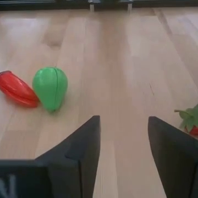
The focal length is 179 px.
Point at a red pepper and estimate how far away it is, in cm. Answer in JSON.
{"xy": [15, 88], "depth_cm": 26.1}
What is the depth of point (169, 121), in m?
0.246
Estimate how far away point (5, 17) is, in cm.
48.7
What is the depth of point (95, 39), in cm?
39.7
